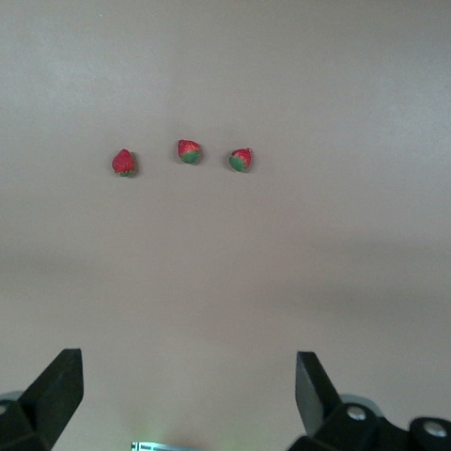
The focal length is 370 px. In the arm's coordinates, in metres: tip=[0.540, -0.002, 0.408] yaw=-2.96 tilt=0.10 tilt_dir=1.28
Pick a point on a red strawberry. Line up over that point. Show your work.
Red strawberry: pixel (240, 160)
Spot straight below the gripper: (219, 211)
Offset right in the image ≈ 0.032 m
Offset up in the image ≈ 0.079 m
Image right, in the arm's axes = (cos(yaw), sin(yaw)) = (cos(-2.96), sin(-2.96)) = (-0.984, -0.181)
Image up, in the arm's axes = (-sin(yaw), cos(yaw)) = (0.181, -0.984)
Move = offset right × image right + offset up × image up = 0.032 × (-0.984, -0.181) + 0.079 × (0.181, -0.984) = (-0.017, -0.084) m
Target = tip + move = (0.540, -0.002) + (-0.017, -0.084) = (0.523, -0.086) m
Length of the move = √((-0.017)² + (-0.084)²) = 0.086 m
Lined up to begin with (within 0.02 m)? 0.086 ≥ 0.02, so no
